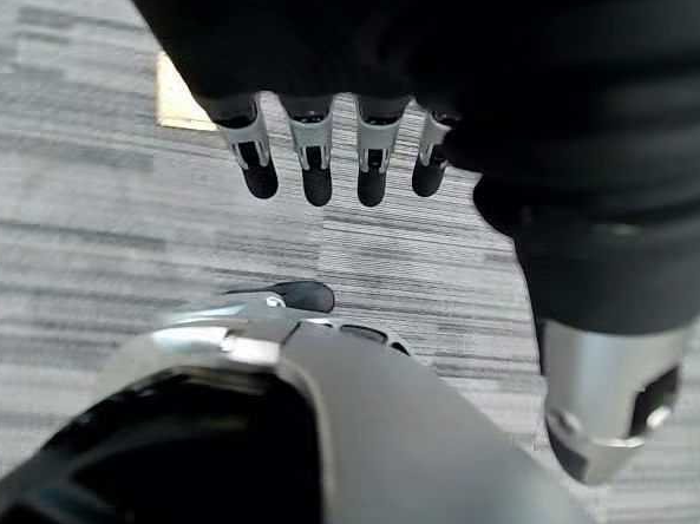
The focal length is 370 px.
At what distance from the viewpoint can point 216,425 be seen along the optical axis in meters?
0.082

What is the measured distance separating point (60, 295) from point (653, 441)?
1150mm

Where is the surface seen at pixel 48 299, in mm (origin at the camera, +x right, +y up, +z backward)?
(-455, -58, -583)

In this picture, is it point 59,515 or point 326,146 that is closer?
point 59,515

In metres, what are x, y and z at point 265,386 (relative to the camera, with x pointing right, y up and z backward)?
(-0.020, -0.029, -0.086)

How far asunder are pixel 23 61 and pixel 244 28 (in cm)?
70.1

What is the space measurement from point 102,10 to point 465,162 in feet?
2.339

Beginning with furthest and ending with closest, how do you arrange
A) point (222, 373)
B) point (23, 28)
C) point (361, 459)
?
1. point (23, 28)
2. point (222, 373)
3. point (361, 459)

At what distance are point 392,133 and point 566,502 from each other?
0.484ft

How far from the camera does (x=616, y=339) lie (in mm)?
66

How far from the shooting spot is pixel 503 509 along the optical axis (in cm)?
8.5

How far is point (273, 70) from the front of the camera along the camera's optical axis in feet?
0.278

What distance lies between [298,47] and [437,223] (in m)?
0.591

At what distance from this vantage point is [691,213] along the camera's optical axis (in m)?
0.051

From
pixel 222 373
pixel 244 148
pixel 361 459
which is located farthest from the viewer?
pixel 244 148

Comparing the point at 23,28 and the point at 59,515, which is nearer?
the point at 59,515

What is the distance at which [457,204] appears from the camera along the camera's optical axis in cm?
64.6

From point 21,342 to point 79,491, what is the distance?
2.236 feet

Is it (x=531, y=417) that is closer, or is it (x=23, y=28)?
(x=23, y=28)

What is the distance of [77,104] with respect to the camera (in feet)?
1.871

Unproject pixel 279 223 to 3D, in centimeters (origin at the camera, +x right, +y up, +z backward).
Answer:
(-11.4, 6.1, -60.9)

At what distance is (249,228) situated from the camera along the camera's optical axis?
604 mm

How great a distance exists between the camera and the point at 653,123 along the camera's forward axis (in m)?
0.047
